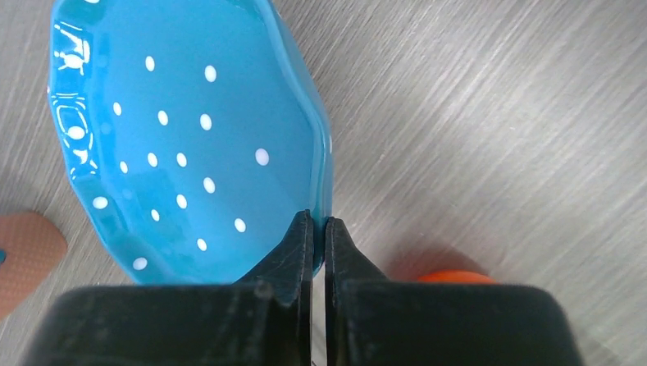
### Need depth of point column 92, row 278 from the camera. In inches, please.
It's about 12.4 inches away.

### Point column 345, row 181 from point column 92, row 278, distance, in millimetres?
244 millimetres or so.

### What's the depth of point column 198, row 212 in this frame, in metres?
It's roughly 0.203 metres from the lens.

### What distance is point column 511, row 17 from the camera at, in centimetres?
22.2 centimetres or so.

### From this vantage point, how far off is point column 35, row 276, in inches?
That's 10.8 inches.

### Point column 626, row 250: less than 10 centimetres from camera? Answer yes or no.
no

